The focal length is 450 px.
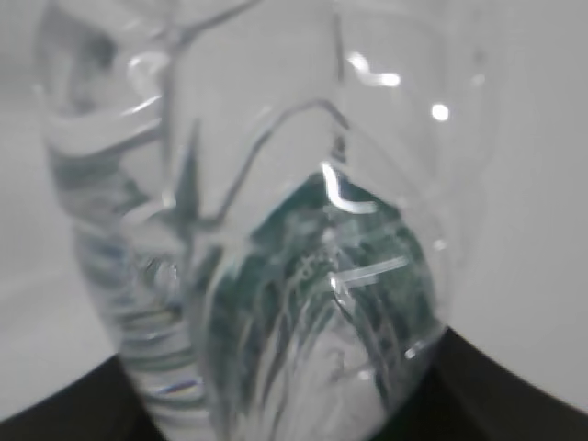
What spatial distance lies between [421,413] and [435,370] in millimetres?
14

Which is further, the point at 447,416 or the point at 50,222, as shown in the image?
the point at 50,222

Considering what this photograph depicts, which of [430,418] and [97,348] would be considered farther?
[97,348]

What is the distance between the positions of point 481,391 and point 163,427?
5.3 cm

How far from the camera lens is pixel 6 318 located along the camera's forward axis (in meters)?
0.201

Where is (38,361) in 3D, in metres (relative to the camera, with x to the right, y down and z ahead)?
(-0.126, 0.077, 0.221)

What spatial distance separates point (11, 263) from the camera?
20.0 centimetres

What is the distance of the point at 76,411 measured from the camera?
65 mm

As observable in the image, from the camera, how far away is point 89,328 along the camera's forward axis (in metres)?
0.254

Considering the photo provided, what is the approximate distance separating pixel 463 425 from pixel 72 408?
5.6 centimetres

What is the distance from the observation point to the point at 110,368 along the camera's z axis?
78 millimetres

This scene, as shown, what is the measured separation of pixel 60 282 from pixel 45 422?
0.188 m

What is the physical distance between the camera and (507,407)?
0.065 metres

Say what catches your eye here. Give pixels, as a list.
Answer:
- bottle [266,231]

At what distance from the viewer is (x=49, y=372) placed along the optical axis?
0.751 feet

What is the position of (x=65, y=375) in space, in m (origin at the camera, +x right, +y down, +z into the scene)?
(-0.122, 0.091, 0.241)

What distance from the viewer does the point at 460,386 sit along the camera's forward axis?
71 mm

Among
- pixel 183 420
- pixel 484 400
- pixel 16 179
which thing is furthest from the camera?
pixel 16 179
